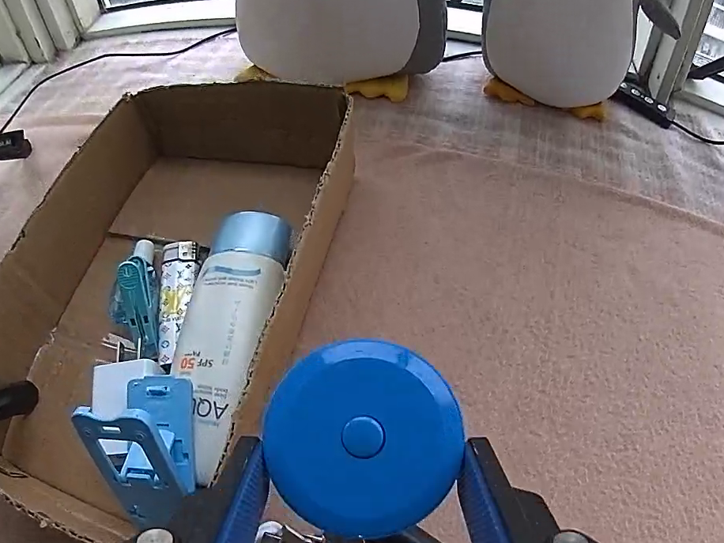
Please say whether the round blue tape measure is narrow enough for gripper fingers that open to 9 cm.

yep

Across the image, toward the round blue tape measure, which way does the cardboard box at (176, 158) need to go? Left or right?

right

So to get the cardboard box at (176, 158) to the round blue tape measure, are we moving it closer to the camera or farther from the camera?

closer

